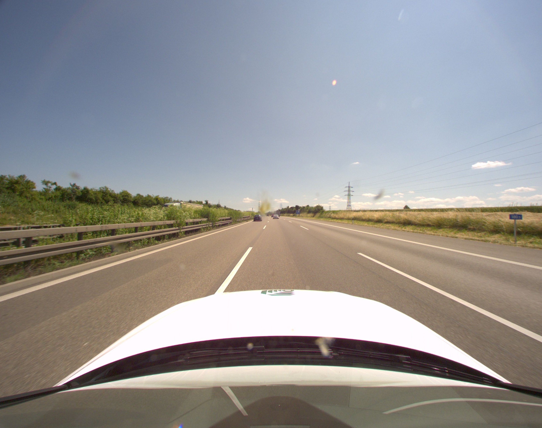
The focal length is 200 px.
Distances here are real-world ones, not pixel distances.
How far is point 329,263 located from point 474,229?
14903mm

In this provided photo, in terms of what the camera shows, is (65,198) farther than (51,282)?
Yes

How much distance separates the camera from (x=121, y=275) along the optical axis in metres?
5.12

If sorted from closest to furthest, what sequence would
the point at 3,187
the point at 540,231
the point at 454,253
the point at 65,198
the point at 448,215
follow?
the point at 454,253 < the point at 540,231 < the point at 448,215 < the point at 3,187 < the point at 65,198

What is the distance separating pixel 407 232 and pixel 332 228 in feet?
20.4

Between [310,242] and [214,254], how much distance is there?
4.99m

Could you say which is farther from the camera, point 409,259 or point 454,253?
point 454,253

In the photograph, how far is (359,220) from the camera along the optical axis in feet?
110

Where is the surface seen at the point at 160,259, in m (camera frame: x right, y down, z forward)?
(-3.95, 1.57, 6.98)

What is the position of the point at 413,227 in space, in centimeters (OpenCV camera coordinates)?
(1332, 135, 1944)

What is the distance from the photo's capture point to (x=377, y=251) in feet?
25.7

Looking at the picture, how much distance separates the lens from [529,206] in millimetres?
16956

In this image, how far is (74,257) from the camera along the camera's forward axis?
22.5ft

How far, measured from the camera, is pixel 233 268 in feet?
18.5

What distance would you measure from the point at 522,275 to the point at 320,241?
6963 millimetres

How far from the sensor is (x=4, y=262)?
4.47 m

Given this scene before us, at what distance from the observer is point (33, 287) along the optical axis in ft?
14.2

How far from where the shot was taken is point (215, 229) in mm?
18913

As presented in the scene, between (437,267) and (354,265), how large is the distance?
214cm

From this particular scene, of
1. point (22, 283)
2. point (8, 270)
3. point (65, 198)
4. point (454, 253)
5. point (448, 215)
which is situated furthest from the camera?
point (65, 198)

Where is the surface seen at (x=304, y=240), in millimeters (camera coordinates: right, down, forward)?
(1694, 1555, 11535)

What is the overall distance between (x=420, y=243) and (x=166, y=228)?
13.2 meters

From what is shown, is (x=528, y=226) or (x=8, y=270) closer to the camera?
(x=8, y=270)
